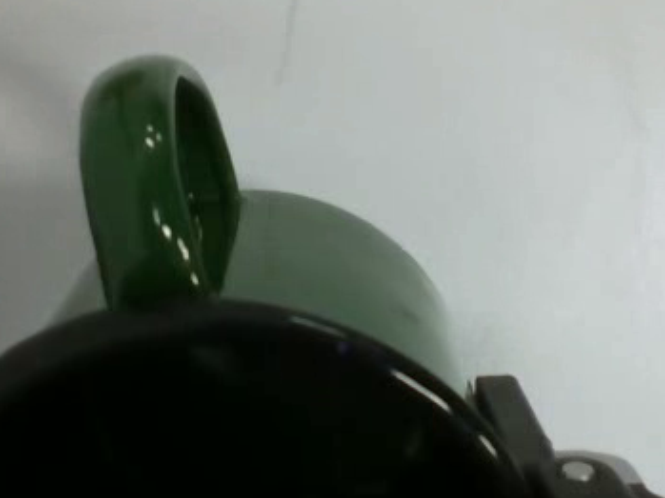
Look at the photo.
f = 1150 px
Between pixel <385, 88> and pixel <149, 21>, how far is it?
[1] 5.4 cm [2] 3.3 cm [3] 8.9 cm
1

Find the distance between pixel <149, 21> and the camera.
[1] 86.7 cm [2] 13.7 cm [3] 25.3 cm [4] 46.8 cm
3

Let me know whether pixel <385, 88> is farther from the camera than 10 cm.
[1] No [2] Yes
2

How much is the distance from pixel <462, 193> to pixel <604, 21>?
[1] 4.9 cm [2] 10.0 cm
1

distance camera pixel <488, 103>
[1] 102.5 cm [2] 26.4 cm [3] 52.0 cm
2

